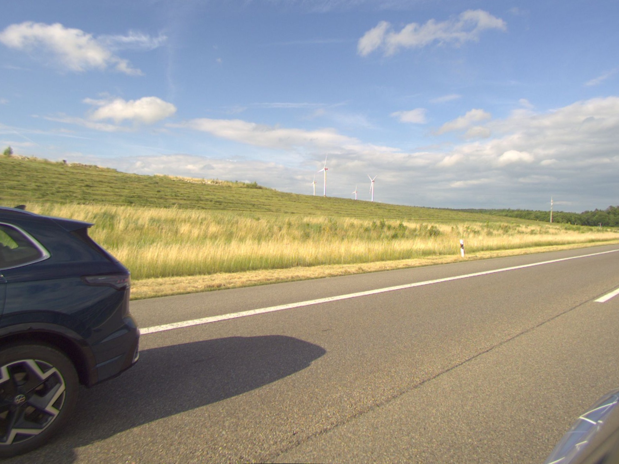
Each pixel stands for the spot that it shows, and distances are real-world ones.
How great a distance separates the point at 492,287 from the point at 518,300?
1903 mm

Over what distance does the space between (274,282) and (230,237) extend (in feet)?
51.2

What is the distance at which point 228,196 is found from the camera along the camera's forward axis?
185 ft

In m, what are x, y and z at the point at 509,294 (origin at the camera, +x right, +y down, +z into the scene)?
(4.55, 1.38, 9.12)

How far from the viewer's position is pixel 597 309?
7497mm

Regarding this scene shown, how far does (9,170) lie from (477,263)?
2075 inches

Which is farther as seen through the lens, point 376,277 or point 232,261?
point 232,261

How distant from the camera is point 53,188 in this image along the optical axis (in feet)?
119

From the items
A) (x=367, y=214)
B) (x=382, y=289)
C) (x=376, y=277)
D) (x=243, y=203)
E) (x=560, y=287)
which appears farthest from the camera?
(x=367, y=214)

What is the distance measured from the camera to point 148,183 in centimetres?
5687

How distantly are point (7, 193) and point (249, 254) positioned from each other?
94.1 ft

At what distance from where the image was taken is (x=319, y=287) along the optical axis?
391 inches

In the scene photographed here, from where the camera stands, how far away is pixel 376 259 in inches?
774

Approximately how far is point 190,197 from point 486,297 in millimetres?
43618

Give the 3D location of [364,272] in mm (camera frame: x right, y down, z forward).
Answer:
(1883, 1363, 13548)

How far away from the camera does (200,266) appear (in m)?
13.1

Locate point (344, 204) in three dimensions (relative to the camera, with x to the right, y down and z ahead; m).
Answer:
(6.88, -5.18, 76.34)

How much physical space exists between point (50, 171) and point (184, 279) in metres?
54.0

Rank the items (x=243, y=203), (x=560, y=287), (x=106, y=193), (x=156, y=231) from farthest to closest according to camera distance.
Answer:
(x=243, y=203) → (x=106, y=193) → (x=156, y=231) → (x=560, y=287)

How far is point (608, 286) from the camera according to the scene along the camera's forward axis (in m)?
10.5

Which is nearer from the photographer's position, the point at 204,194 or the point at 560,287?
the point at 560,287

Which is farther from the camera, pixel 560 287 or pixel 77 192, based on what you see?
pixel 77 192

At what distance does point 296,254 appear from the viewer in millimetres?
16476
